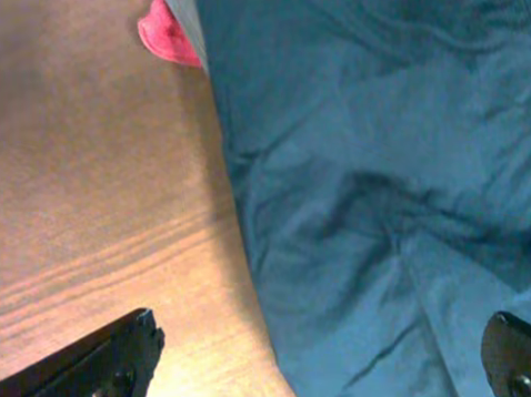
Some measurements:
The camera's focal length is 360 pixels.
Is the red garment at pixel (163,38) further left than the gripper is? Reply YES or NO.
YES.
Along the direction of approach, how far does the red garment at pixel (163,38) lie ahead of the tips?
Approx. 198 mm.
Up or down, and how much, to bring the fingers in line with the red garment at pixel (163,38) in the wrist camera picture?
Go 69 mm up.
